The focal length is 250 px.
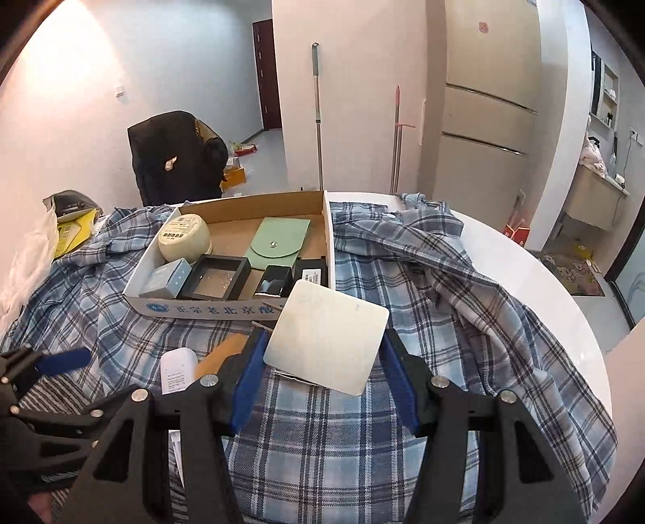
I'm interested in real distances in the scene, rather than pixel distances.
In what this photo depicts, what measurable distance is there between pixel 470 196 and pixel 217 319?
1.342 metres

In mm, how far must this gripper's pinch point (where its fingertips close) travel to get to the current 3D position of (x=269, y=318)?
121

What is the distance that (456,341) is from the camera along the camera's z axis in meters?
0.209

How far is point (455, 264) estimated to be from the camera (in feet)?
0.707

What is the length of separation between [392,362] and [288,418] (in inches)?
4.88

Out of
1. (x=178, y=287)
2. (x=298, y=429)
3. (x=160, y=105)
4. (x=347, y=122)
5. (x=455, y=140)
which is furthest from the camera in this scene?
(x=160, y=105)

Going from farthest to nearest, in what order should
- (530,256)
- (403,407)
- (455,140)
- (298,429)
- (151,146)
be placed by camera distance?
(151,146) > (455,140) > (530,256) > (298,429) > (403,407)

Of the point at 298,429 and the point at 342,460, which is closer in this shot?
the point at 342,460

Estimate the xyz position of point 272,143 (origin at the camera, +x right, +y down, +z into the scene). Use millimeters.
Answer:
(-718, -1837, 3234)

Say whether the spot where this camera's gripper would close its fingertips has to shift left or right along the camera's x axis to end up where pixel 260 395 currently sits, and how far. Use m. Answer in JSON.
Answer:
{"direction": "left", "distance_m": 0.053}

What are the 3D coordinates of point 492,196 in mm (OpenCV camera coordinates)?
(936, -398, 1082)

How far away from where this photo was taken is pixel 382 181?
1.649 m

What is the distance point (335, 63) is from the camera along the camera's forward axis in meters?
1.135

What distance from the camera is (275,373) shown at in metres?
0.201

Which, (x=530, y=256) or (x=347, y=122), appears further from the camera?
(x=347, y=122)

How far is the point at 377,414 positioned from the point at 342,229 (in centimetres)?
23.0

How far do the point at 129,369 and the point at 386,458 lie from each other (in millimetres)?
265

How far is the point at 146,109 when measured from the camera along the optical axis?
1427mm

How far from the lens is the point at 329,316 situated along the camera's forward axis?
111 millimetres

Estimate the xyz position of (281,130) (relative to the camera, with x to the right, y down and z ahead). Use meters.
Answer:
(-0.707, -2.431, 3.813)

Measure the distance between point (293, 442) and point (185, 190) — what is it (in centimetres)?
156.1

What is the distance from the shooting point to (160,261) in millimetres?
295

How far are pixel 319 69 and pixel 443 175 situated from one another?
3.267ft

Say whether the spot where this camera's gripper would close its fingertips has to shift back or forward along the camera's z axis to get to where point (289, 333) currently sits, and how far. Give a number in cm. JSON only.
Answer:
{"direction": "back", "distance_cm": 2.0}

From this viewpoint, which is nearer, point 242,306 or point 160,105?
point 242,306

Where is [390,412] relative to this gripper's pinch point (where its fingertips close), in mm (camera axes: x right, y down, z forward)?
(55, 79, 41)

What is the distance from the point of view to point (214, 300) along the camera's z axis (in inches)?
8.43
